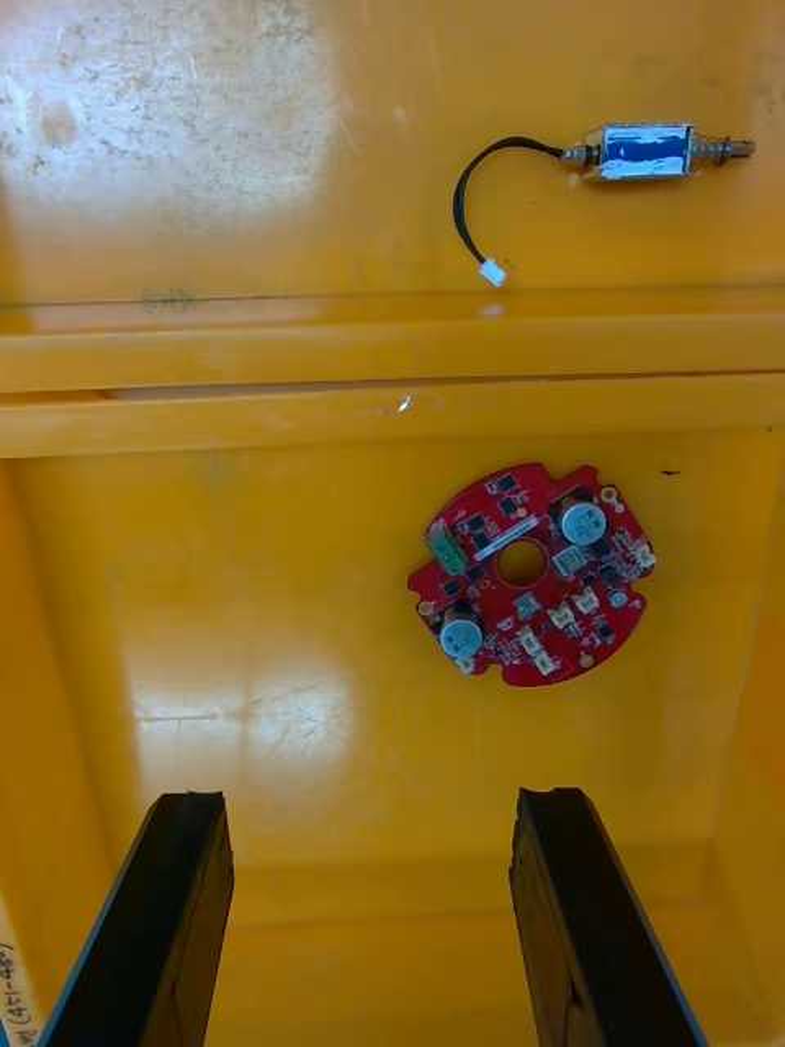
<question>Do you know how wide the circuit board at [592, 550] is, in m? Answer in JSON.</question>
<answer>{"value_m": 0.09}</answer>
